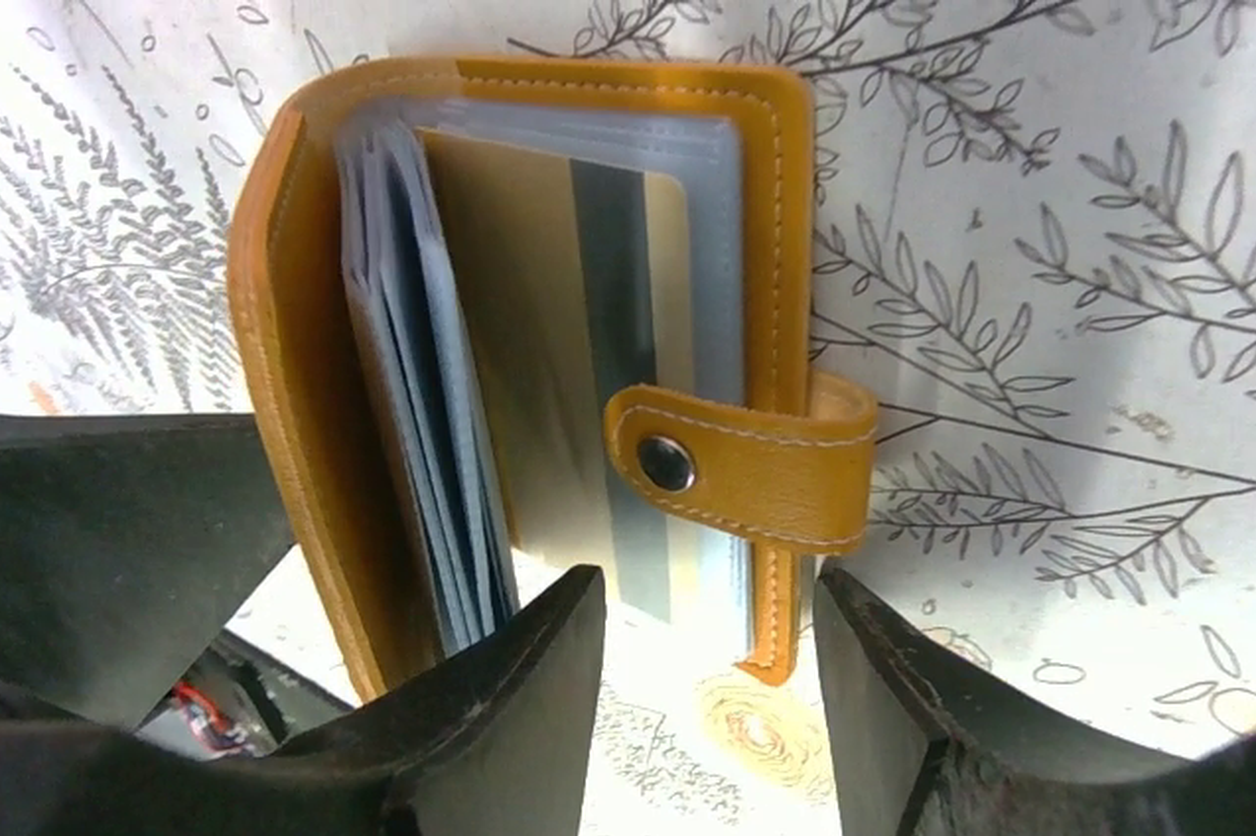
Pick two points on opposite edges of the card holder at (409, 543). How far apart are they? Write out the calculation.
Actual size ≈ 7.4 cm
Opposite edges: (248, 382), (808, 363)
Size in the image = √((808 − 248)² + (382 − 363)²) = 560 px
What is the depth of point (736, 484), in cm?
11.6
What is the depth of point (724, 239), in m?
0.11
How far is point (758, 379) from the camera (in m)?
0.12
